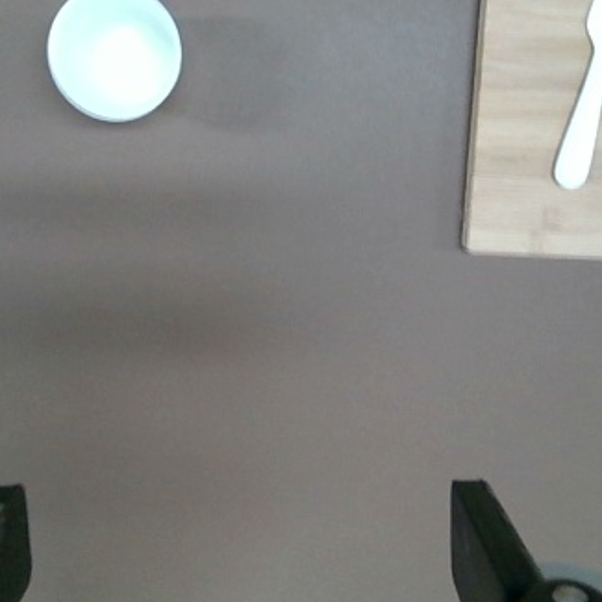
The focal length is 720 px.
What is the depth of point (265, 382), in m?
0.526
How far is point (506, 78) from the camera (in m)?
0.481
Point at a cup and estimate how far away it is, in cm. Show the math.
Location: (115, 50)
Endpoints: (65, 3), (163, 101)
Size in the image = √((163 − 65)² + (101 − 3)²) = 139 px
Physical size ≈ 7.8 cm
Distance = focal length × physical size / size in the image = 720 × 7.8 / 139 = 40.4 cm
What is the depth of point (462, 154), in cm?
49.9
